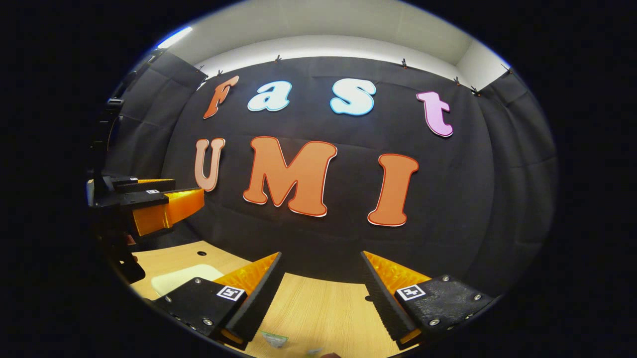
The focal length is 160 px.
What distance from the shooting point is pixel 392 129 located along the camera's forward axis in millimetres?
537

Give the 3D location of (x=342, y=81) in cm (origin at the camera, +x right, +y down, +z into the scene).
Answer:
(9.6, -52.2, 57.3)

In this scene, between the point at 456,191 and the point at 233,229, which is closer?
the point at 456,191

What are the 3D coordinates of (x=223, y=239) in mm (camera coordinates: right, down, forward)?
(-499, 319, 660)

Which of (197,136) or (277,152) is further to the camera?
(197,136)

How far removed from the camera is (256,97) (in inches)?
24.80

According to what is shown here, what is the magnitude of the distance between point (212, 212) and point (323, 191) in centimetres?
57.6

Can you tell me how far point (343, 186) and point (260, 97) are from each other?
612mm

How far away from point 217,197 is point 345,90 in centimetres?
79.9

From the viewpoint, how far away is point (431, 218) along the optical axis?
521mm

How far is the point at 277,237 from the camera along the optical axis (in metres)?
0.615

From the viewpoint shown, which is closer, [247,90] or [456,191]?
[456,191]

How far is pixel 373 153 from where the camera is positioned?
1.802 feet

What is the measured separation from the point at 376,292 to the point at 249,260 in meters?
0.771

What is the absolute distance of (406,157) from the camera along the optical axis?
1.742 ft

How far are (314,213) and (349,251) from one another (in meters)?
0.225

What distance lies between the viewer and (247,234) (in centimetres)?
63.5

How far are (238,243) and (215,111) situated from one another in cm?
80.9

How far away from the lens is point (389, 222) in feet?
1.798

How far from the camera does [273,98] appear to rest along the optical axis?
2.029 ft

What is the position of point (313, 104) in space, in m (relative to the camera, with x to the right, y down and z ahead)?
(-0.033, -0.374, 0.589)
